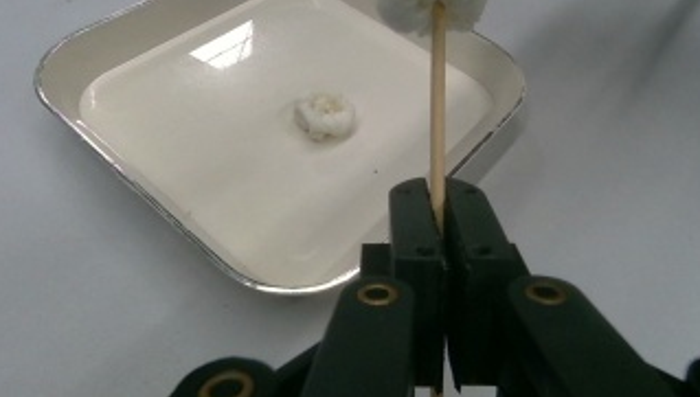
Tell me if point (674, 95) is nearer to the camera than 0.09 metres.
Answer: no
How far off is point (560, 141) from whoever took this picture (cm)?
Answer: 20.2 centimetres
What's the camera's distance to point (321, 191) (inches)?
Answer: 7.0 inches
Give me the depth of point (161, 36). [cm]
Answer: 21.5 centimetres
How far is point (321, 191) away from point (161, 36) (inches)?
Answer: 4.2 inches
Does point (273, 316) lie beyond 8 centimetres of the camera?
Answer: yes
